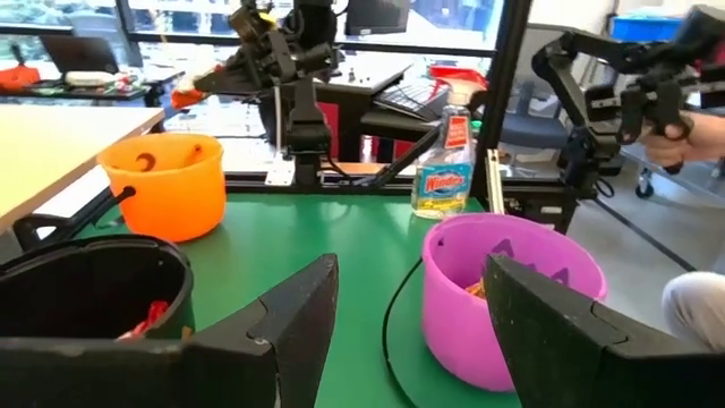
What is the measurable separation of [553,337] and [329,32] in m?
0.53

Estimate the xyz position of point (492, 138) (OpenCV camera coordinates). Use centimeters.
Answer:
(24.7, -13.4, 71.6)

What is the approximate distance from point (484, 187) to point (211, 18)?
3071 mm

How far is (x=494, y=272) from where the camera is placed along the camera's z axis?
0.09 metres

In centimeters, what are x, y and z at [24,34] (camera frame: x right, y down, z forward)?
(-257.8, -130.4, 274.6)

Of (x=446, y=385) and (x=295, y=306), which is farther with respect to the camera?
(x=446, y=385)

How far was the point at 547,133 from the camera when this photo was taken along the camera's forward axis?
2.31 metres

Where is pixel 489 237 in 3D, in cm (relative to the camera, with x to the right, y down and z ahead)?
(15.5, 3.8, 45.9)

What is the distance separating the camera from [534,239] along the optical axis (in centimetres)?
43.8

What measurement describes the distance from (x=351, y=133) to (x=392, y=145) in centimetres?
12.6

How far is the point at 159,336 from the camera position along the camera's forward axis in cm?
26.6

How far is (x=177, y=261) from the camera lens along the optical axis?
1.140ft

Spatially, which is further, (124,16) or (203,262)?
(124,16)

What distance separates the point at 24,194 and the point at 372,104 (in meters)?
0.80

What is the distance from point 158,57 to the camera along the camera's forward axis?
3.01m

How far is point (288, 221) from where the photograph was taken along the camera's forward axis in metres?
0.65

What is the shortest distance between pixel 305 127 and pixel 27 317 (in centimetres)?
48.2

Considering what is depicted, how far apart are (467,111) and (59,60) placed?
7.297ft

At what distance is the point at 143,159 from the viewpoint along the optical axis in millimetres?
611

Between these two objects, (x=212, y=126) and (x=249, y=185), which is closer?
(x=249, y=185)

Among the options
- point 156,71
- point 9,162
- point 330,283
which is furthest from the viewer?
point 156,71

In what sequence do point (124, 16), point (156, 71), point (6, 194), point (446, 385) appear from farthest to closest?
point (124, 16) → point (156, 71) → point (6, 194) → point (446, 385)

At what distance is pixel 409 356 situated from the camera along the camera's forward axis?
41.9 cm
